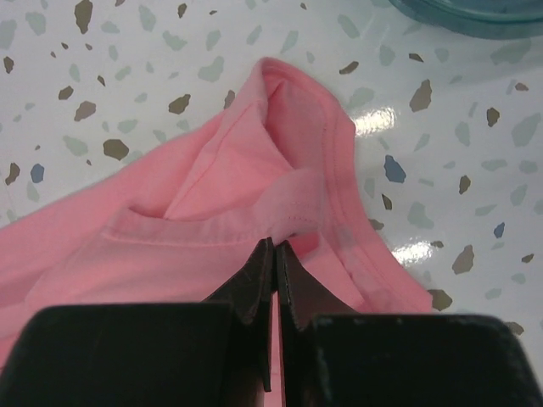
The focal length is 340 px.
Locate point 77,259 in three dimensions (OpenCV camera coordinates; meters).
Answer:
(-0.155, 0.040, 0.256)

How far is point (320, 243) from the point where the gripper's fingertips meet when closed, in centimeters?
9.4

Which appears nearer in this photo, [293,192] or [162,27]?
[293,192]

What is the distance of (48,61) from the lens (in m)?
0.256

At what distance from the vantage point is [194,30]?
0.241 metres

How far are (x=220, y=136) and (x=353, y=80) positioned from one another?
0.331ft

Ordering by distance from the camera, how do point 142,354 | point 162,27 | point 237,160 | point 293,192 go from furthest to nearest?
1. point 162,27
2. point 237,160
3. point 293,192
4. point 142,354

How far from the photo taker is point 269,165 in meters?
0.216

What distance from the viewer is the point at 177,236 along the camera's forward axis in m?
0.242

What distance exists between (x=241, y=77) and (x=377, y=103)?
99 mm

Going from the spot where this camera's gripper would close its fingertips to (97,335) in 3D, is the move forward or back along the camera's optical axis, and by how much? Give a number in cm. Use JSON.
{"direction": "back", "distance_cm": 11.7}

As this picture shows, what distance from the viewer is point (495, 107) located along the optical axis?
0.225m

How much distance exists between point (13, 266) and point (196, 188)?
0.174 metres

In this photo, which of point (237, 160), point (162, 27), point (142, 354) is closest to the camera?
point (142, 354)

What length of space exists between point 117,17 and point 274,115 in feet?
0.465

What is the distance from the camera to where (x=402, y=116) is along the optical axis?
9.13 inches

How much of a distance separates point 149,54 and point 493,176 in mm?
263

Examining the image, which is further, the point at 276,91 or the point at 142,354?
the point at 276,91

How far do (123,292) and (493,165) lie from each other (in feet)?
0.919

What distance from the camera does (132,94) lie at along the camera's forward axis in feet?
0.824

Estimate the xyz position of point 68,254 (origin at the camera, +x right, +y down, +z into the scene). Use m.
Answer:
(-0.169, 0.037, 0.266)

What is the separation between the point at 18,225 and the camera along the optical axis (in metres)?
0.269

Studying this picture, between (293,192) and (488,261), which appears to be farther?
(488,261)

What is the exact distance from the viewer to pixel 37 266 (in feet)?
0.884

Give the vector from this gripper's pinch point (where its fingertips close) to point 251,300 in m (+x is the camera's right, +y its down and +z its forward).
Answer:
(-0.005, 0.005, -0.067)

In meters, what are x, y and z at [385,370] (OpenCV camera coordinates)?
(0.010, 0.015, 0.030)

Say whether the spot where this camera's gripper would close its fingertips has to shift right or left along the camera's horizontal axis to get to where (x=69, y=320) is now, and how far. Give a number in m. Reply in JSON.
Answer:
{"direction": "left", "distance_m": 0.019}
